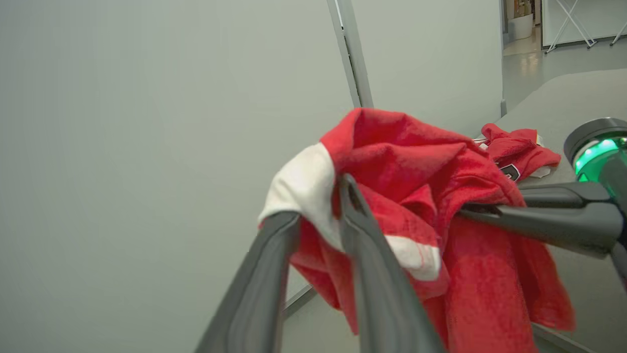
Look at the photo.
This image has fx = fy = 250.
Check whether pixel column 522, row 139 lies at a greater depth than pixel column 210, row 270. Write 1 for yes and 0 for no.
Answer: 0
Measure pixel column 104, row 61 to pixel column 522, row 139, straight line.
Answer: Approximately 33.1 inches.
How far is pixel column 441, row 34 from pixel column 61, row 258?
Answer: Approximately 52.5 inches.
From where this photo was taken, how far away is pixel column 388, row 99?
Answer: Approximately 34.3 inches.
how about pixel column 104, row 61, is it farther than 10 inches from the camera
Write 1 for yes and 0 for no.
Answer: 1
